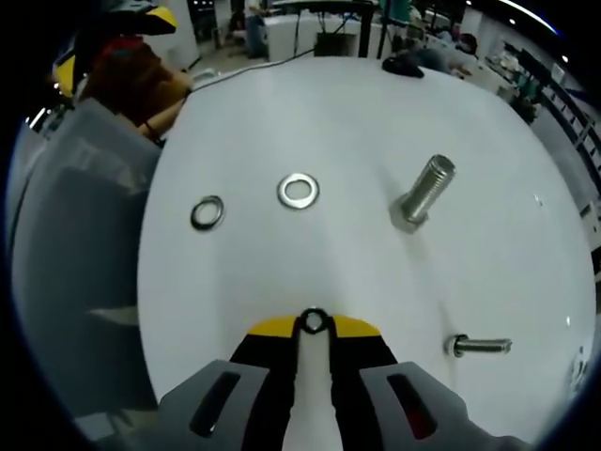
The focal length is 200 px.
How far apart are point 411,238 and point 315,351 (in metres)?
0.110

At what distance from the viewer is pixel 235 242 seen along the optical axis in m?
0.144

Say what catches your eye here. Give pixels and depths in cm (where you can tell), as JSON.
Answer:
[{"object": "large bolt", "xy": [422, 192], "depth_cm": 11.1}, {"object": "small washer", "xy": [305, 318], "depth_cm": 11.9}, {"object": "small bolt", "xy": [479, 346]}]

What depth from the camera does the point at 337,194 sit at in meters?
0.160

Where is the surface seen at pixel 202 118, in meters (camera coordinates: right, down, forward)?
(-0.150, -0.159, 0.226)

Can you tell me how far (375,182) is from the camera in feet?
0.541

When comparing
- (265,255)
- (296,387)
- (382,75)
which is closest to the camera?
(296,387)

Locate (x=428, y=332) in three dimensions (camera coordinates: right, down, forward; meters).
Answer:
(0.087, 0.073, 0.110)

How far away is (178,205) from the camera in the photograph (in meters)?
0.162

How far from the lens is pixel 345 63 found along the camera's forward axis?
0.312 meters

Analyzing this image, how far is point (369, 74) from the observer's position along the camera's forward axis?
0.283 metres

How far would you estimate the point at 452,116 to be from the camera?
23.2 cm

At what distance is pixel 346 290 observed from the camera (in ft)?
0.418

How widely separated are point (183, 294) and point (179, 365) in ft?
0.191

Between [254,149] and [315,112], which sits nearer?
[254,149]

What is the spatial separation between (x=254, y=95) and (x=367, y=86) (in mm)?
180

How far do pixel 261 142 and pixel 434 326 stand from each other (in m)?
0.229

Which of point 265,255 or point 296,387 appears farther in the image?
point 265,255
